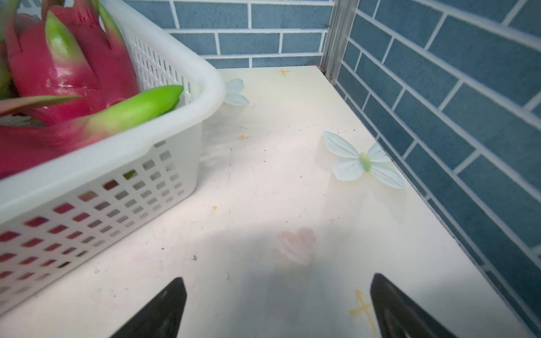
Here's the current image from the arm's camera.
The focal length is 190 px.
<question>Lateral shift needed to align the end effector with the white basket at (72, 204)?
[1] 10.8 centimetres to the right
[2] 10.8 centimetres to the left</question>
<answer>[2]</answer>
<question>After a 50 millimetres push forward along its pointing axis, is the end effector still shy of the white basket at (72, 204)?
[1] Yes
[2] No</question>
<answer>[2]</answer>
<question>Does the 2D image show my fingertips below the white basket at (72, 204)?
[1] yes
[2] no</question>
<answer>[1]</answer>
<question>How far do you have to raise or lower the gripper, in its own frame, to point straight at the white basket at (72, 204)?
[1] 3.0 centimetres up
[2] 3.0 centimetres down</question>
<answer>[1]</answer>
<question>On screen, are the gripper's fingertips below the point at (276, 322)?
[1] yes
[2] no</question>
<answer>[2]</answer>
